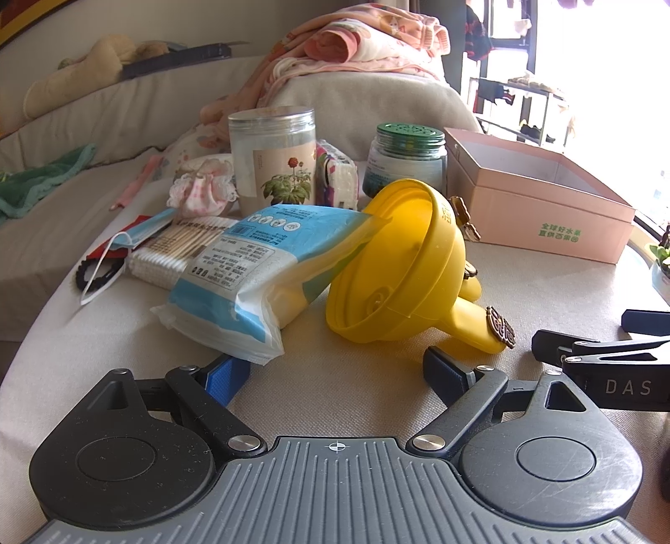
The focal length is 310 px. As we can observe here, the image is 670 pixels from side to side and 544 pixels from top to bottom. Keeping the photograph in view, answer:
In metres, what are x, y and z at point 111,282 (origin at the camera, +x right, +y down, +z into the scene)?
(-0.180, 0.004, 0.205)

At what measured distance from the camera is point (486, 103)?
7.398 ft

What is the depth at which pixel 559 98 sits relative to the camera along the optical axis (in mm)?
1402

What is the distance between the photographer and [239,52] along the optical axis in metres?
0.92

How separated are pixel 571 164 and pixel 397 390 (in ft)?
1.34

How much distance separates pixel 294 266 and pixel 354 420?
3.03 inches

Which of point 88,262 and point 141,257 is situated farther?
point 88,262

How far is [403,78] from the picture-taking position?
1.208ft

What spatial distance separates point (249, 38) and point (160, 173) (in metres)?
0.80

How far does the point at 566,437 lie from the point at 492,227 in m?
0.23

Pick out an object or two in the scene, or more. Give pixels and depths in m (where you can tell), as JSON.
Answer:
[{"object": "box", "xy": [540, 205], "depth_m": 0.225}, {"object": "funnel-shaped cap", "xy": [402, 268]}, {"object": "packet", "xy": [251, 268], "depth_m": 0.139}]

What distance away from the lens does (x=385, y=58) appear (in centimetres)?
37.9

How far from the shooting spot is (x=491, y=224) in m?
0.25

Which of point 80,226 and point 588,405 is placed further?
point 80,226

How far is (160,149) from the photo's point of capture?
80.1cm

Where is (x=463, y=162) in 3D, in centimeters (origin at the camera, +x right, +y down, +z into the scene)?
(12.2, -11.0, 26.9)

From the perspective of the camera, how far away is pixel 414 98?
0.37 metres
